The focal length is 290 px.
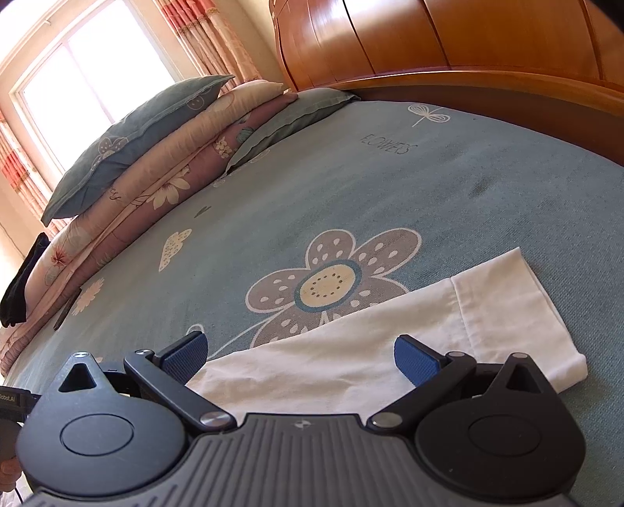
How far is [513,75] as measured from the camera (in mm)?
200

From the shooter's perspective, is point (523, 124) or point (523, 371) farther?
point (523, 124)

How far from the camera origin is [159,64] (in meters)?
1.731

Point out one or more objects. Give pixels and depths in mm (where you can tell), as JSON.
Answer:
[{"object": "large printed flower", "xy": [324, 285], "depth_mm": 229}, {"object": "bright window", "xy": [78, 78]}]

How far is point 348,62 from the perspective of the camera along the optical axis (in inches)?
23.68

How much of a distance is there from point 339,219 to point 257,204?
7.11 inches

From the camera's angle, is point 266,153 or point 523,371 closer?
point 523,371

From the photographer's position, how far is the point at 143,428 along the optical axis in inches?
1.90

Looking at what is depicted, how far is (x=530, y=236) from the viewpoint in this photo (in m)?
0.149

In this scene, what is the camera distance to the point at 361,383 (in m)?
0.141

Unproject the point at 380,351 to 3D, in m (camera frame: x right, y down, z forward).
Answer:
(0.042, 0.045, 0.149)

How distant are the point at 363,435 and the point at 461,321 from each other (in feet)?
0.348

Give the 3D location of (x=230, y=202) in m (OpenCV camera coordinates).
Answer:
(-0.131, -0.118, 0.505)

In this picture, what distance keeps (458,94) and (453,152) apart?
15.2cm

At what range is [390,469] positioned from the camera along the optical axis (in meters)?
0.042

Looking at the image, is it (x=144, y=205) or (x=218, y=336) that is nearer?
(x=218, y=336)

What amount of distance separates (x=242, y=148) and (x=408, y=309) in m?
0.720

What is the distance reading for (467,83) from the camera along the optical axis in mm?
282
